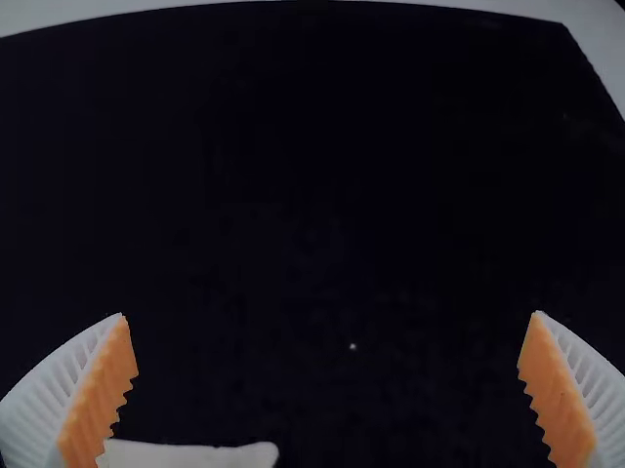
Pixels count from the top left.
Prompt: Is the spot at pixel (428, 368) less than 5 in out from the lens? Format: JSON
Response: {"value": false}

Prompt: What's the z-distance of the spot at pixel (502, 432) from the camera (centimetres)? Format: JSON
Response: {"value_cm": 23.7}

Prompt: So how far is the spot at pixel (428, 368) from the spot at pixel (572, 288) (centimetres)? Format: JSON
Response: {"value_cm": 10.7}

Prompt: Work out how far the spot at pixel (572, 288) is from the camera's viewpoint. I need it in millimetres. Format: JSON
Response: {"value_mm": 289}

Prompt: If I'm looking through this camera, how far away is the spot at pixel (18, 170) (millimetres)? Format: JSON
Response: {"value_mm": 343}

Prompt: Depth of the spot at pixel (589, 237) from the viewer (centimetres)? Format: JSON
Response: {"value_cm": 31.2}

